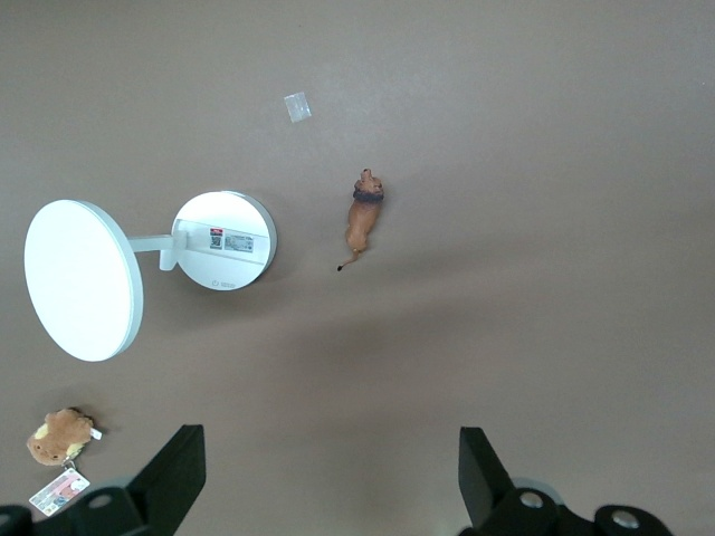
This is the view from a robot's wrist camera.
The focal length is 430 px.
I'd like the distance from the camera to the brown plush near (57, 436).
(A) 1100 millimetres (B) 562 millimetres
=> (B) 562 millimetres
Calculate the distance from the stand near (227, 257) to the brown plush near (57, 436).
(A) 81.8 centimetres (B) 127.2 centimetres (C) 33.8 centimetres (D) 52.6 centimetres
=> (C) 33.8 centimetres
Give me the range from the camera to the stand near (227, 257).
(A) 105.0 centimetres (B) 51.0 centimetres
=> (B) 51.0 centimetres
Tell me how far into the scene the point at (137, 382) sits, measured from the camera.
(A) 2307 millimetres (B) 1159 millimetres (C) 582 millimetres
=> (C) 582 millimetres
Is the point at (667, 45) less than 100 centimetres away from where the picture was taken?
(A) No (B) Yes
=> (B) Yes
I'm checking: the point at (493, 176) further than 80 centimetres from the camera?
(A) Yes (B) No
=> (B) No
